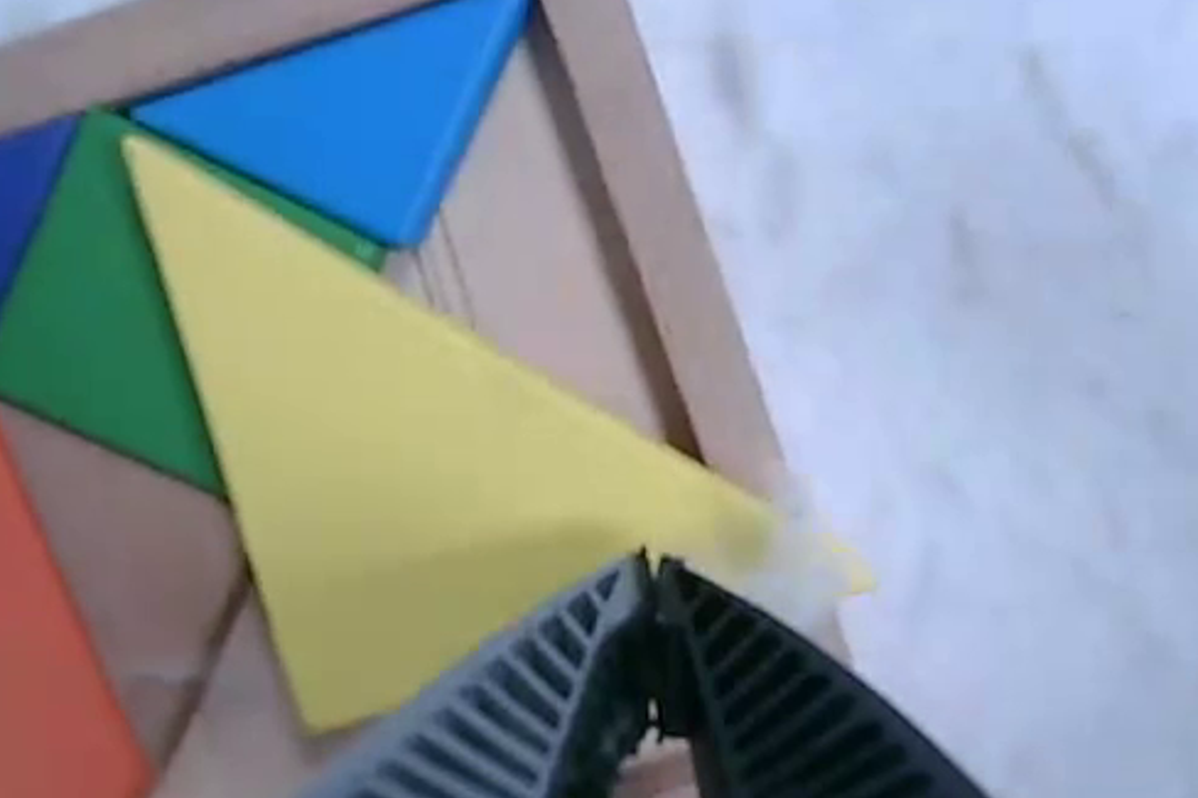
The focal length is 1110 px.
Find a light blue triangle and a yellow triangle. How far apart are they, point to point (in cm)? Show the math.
Light blue triangle: at (347, 99), depth: about 13.0 cm
Yellow triangle: at (398, 455), depth: about 13.6 cm
Gap in the image plane: about 4.2 cm
Depth gap = 13.6 - 13.0 = 0.6 cm
Straight-line distance = sqrt(gap in the image plane^2 + depth gap^2) = sqrt(4.2^2 + 0.6^2) = 4.2 cm
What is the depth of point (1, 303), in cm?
12.9
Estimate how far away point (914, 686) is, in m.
0.15
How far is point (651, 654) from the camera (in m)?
0.12
